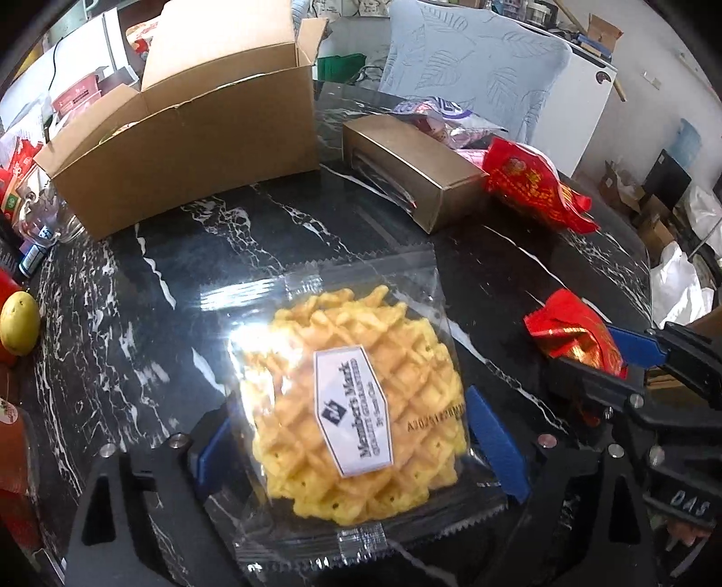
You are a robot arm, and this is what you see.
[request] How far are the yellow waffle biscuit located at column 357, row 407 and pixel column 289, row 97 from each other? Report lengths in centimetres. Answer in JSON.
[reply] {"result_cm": 17.9}
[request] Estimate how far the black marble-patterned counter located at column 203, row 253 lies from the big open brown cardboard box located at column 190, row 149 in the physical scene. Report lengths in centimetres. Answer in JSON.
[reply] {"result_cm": 7.6}
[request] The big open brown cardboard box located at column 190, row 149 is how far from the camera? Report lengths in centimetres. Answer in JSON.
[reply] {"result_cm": 14.1}
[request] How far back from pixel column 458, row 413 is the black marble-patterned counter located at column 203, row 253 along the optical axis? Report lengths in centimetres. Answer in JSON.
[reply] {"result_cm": 6.7}
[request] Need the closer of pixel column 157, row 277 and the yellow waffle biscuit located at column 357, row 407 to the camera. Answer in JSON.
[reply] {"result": "yellow waffle biscuit located at column 357, row 407"}
